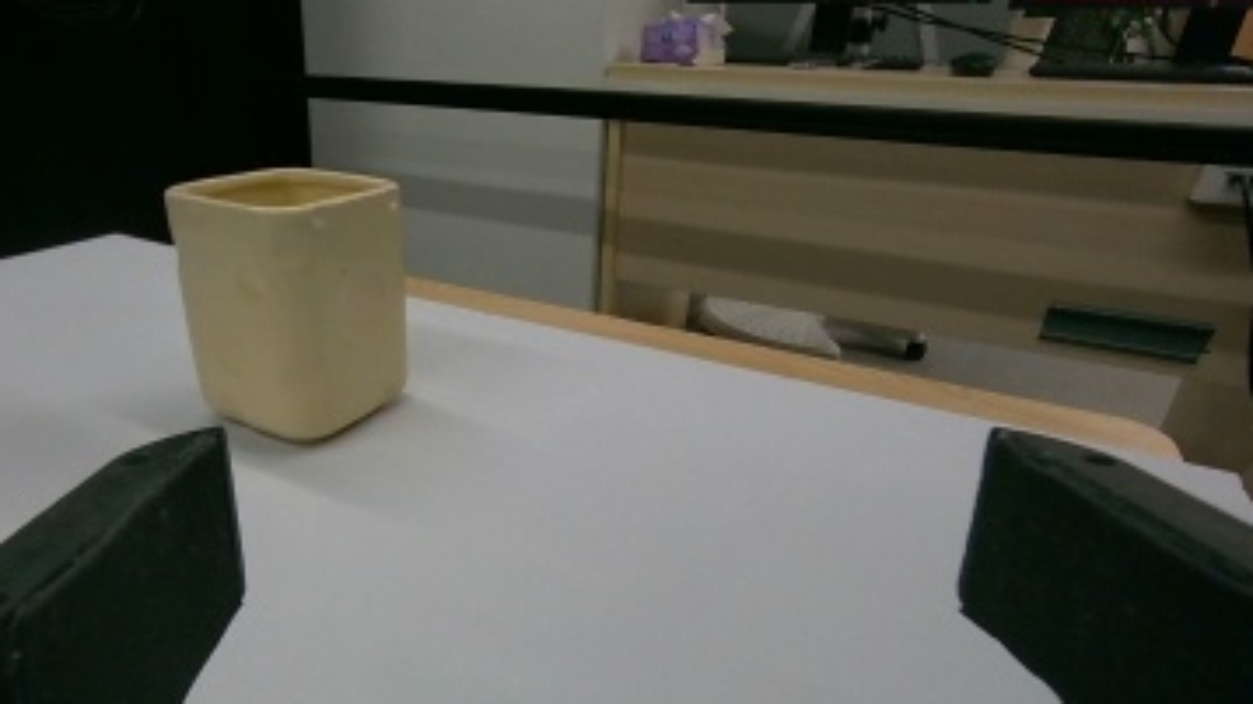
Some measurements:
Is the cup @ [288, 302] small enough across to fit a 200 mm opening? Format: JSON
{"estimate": true}
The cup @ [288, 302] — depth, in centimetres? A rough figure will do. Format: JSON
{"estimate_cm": 31}
